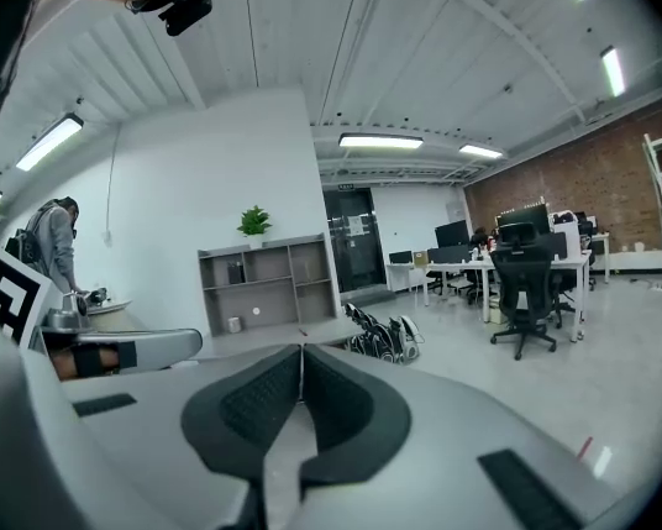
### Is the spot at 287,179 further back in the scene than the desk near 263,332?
Yes.

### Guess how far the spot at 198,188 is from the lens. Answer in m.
1.12m.

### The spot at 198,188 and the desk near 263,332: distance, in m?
1.17m.

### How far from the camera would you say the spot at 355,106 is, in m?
1.82m.

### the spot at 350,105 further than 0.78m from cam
Yes.

